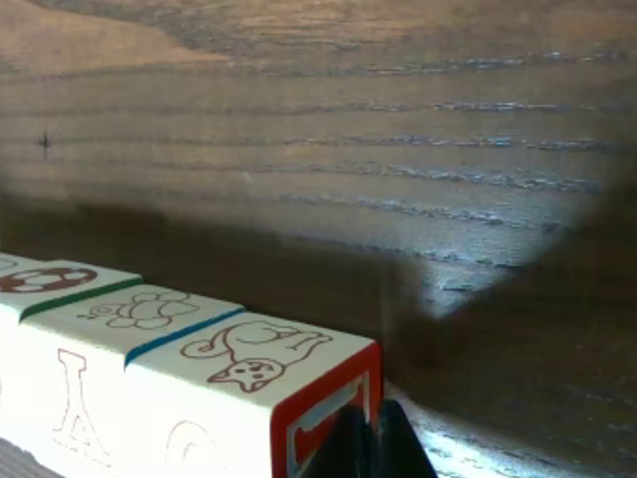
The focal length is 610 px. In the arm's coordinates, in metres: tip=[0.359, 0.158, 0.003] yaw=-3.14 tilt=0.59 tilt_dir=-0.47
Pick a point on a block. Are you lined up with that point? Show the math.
Block: pixel (238, 390)
Where the gripper would land: (394, 418)
Error right in the image ~ -0.012 m
Error up in the image ~ 0.012 m
Image right, in the arm's axes = (cos(yaw), sin(yaw)) = (cos(-3.14), sin(-3.14)) = (-1.000, -0.002)
Image up, in the arm's axes = (-sin(yaw), cos(yaw)) = (0.002, -1.000)
Move = error right * image right + error up * image up = -0.012 * (-1.000, -0.002) + 0.012 * (0.002, -1.000) = (0.012, -0.012) m
Target = tip + move = (0.359, 0.158) + (0.012, -0.012) = (0.371, 0.146) m
Distance to move = sqrt(0.012**2 + (-0.012)**2) = 0.017 m
Lined up (within 0.02 m)? 0.017 < 0.02, so yes
